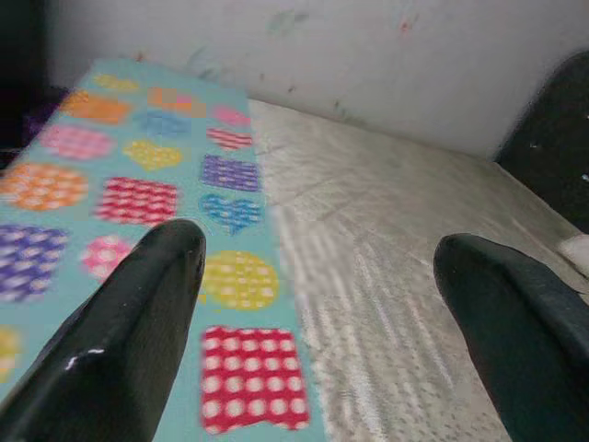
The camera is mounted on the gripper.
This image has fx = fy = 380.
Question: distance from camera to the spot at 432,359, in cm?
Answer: About 61 cm from the camera.

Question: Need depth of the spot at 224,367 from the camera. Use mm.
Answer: I'd estimate 476 mm.

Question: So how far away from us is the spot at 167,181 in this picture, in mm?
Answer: It's about 760 mm away.

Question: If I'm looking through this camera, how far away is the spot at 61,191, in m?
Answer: Its depth is about 0.64 m.

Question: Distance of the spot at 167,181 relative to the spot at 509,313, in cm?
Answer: roughly 76 cm

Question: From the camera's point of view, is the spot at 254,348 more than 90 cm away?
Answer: no

